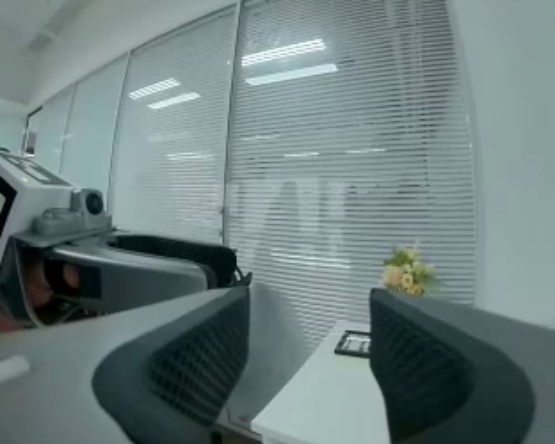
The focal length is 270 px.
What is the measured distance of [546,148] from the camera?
68.0 cm

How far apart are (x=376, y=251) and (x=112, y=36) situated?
10.154ft

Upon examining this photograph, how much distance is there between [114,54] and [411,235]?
289.2cm

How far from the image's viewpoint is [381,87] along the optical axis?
39.06 inches

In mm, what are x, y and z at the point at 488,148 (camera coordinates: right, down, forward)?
(782, -240, 799)

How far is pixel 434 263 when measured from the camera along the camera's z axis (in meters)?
0.941

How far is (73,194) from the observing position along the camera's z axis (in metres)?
0.184

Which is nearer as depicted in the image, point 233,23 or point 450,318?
point 450,318

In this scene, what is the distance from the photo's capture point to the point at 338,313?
3.740 ft

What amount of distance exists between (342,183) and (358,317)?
1.841 ft

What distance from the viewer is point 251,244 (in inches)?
52.58

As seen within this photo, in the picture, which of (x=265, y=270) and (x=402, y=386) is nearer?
(x=402, y=386)

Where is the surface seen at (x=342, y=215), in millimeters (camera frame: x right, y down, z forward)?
(268, -21, 1109)

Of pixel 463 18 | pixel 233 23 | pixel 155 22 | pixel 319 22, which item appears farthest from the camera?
pixel 155 22

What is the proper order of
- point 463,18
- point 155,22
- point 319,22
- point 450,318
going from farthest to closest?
point 155,22
point 319,22
point 463,18
point 450,318

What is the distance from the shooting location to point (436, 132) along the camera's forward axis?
900mm

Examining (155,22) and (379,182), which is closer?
(379,182)

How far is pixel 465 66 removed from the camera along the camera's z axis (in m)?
0.804

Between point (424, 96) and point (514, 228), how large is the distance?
24.62 inches

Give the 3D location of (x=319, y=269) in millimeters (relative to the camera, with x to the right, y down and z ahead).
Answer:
(176, 206, 1173)

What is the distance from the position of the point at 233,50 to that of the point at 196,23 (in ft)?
1.779

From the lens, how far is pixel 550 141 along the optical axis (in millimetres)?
668

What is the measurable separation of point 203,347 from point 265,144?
4.143ft
